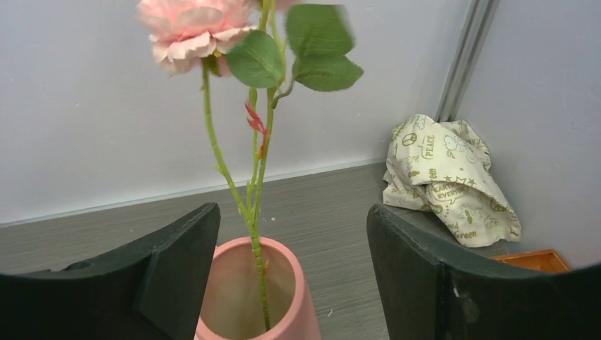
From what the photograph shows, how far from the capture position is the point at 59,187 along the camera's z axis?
2.036 feet

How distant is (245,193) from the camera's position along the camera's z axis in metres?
0.669

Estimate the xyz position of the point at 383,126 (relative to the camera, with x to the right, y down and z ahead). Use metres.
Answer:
(0.189, -0.104, 0.673)

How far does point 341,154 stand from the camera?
70.2 centimetres

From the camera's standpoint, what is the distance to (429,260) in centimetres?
8.0

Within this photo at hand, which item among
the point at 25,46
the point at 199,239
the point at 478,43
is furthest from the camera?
the point at 478,43

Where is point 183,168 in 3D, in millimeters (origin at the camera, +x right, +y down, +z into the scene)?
(-239, -11, 648)

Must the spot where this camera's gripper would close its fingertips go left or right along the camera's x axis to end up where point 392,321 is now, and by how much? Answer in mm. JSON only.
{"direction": "right", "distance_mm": 38}

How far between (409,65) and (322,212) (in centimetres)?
33.3

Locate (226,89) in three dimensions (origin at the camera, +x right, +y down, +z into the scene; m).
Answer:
(-0.127, -0.152, 0.551)

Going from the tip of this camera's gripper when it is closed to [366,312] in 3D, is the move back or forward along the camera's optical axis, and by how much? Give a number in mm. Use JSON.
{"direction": "forward", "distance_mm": 323}

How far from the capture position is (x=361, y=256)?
0.541 m

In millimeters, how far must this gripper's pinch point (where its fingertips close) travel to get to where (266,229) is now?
457

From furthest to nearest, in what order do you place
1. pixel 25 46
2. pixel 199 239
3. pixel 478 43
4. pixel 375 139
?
pixel 375 139
pixel 478 43
pixel 25 46
pixel 199 239

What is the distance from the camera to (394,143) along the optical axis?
23.90 inches

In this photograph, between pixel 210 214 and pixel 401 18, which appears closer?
pixel 210 214

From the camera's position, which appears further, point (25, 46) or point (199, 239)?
point (25, 46)

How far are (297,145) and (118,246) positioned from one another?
40.5cm

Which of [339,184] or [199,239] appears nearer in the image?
[199,239]

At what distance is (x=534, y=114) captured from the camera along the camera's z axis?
1.559ft

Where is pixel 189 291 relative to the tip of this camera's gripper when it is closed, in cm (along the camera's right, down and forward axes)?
(-3.6, 2.4, -4.0)

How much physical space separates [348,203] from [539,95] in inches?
14.22

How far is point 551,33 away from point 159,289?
57.3 centimetres

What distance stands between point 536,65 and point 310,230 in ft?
1.482

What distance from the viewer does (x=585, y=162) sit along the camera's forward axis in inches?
16.23

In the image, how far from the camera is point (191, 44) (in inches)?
6.52

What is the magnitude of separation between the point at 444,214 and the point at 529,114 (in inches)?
8.14
